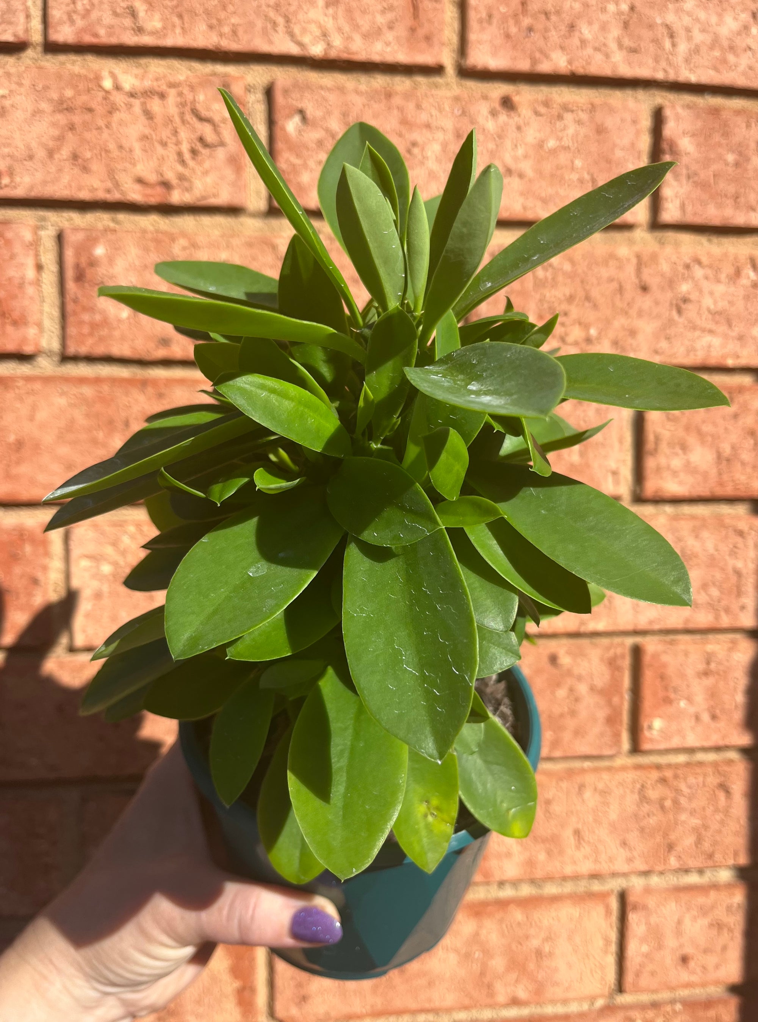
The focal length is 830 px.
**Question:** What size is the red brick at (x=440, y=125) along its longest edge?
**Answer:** Probably 21.4 centimeters.

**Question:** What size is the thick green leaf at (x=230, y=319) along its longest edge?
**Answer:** Probably 8.0 centimeters.

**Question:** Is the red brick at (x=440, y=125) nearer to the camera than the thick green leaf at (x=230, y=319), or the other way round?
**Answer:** The thick green leaf is closer.

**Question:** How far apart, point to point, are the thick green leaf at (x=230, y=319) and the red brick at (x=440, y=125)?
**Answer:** 29.0 centimeters or so.

